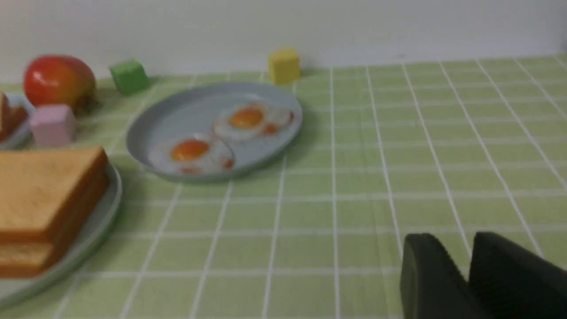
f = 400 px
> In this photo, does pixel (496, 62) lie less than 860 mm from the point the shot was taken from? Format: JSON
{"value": true}
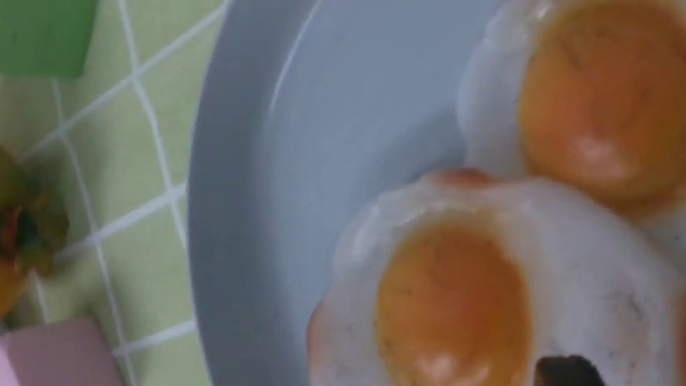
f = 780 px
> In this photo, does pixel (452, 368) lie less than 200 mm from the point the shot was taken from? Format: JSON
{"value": true}
